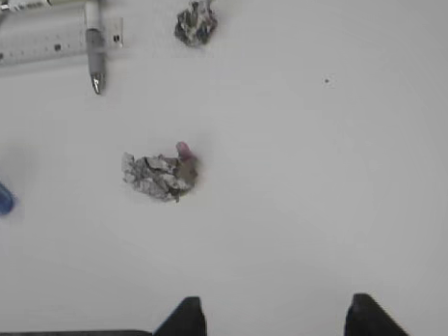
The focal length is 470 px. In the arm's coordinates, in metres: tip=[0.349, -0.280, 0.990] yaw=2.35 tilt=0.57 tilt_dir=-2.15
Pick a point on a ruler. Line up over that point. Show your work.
Ruler: at (23, 48)
Where the gripper would land: (308, 284)
Error right in the image ≈ -0.235 m
Error up in the image ≈ 0.194 m
Image right, in the arm's axes = (cos(yaw), sin(yaw)) = (cos(2.35), sin(2.35)) = (-0.703, 0.711)
Image up, in the arm's axes = (-sin(yaw), cos(yaw)) = (-0.711, -0.703)
Move = error right × image right + error up × image up = -0.235 × (-0.703, 0.711) + 0.194 × (-0.711, -0.703) = (0.027, -0.303) m
Goal = tip + move = (0.349, -0.280) + (0.027, -0.303) = (0.376, -0.583) m
Length of the move = √(0.027² + (-0.303)²) = 0.304 m
Lined up to begin with (within 0.02 m)? 0.304 ≥ 0.02, so no
